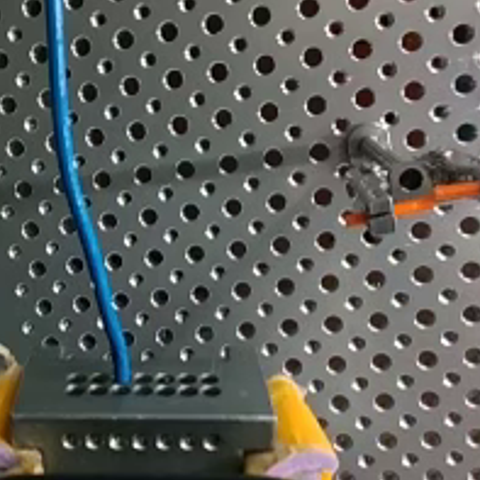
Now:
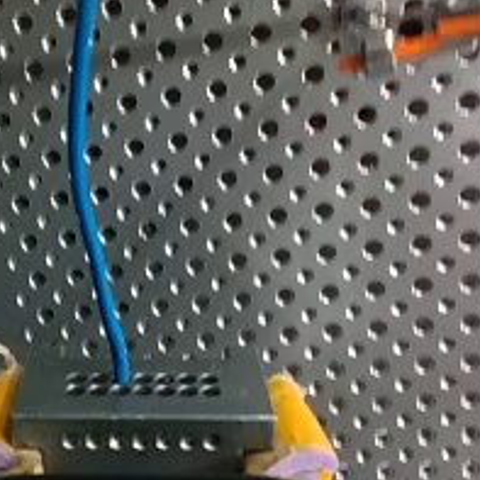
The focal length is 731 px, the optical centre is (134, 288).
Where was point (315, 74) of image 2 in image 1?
[324, 197]
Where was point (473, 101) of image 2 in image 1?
[473, 227]
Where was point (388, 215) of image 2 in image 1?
[395, 329]
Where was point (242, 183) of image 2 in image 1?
[255, 295]
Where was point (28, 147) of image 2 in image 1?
[53, 255]
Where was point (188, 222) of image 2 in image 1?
[203, 329]
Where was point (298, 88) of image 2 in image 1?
[308, 209]
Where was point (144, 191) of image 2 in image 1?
[162, 298]
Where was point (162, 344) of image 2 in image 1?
hidden
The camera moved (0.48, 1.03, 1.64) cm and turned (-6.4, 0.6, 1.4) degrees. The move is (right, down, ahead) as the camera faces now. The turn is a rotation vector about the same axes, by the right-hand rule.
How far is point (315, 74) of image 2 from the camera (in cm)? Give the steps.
In image 1: (324, 197)
Lens distortion: small
Without the rotation = (324, 197) rotated by (6.4, -0.6, -1.4) degrees = (316, 108)
Parallax in y = 108 - 74 = 34 px
Pixels from centre = 108 - 288 = -180 px
Depth = (focal length * move down - pixels from centre * move ahead) / parallax = (731 * 1.03 - (-180) * 1.64) / 34 = (752.93 - (-295.2)) / 34 = 1048.13 / 34 = 30.8 cm
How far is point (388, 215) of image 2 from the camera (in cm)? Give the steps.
In image 1: (395, 329)
Lens distortion: small
Without the rotation = (395, 329) rotated by (6.4, -0.6, -1.4) degrees = (386, 241)
Parallax in y = 241 - 215 = 26 px
Pixels from centre = 241 - 288 = -47 px
Depth = (focal length * move down - pixels from centre * move ahead) / parallax = (731 * 1.03 - (-47) * 1.64) / 26 = (752.93 - (-77.08)) / 26 = 830.01 / 26 = 31.9 cm
